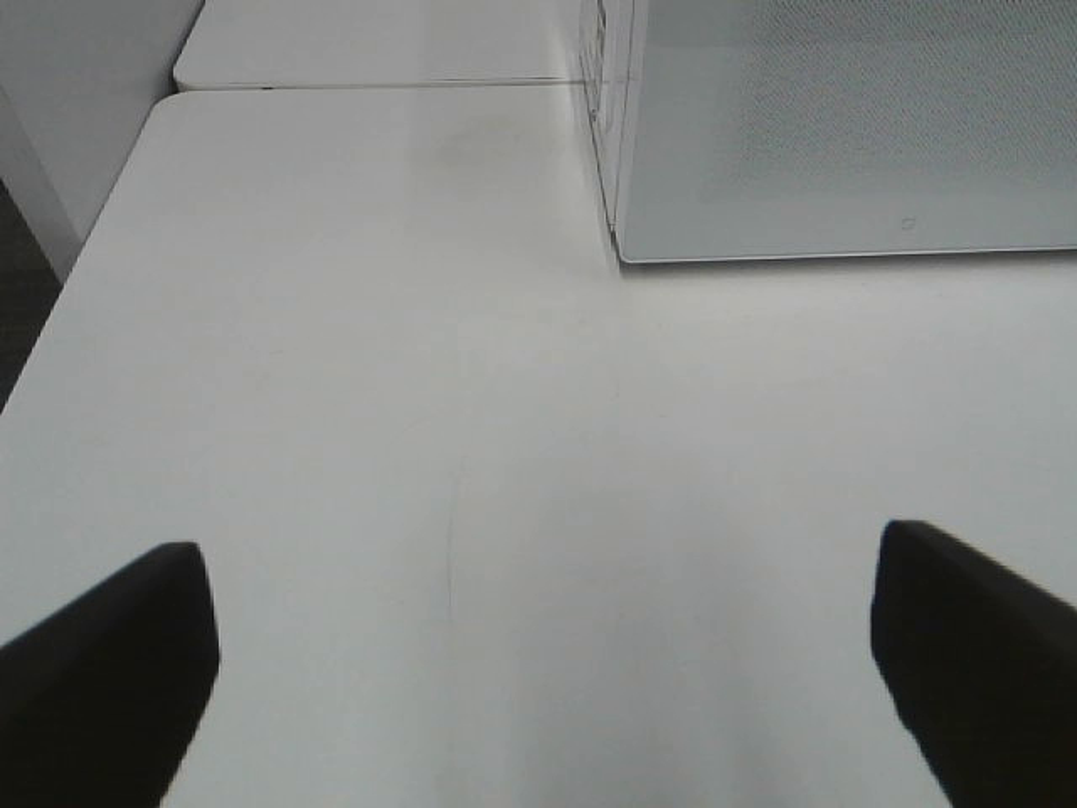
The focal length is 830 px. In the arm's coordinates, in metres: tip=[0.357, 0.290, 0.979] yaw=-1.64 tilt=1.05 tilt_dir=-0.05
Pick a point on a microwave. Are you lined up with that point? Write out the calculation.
Microwave: at (764, 127)
Going straight down, the gripper lands: below the picture
Offset right in the picture ≈ 0.125 m
Offset up in the picture ≈ 0.342 m
Picture right, in the arm's axes = (cos(yaw), sin(yaw)) = (cos(-1.64), sin(-1.64)) = (-0.069, -0.998)
Picture up, in the arm's axes = (-sin(yaw), cos(yaw)) = (0.998, -0.069)
Move = offset right * picture right + offset up * picture up = 0.125 * (-0.069, -0.998) + 0.342 * (0.998, -0.069) = (0.333, -0.148) m
Target = tip + move = (0.357, 0.290) + (0.333, -0.148) = (0.690, 0.142) m
Distance to move = sqrt(0.333^2 + (-0.148)^2) = 0.364 m
Lined up (within 0.02 m)? 0.364 >= 0.02, so no
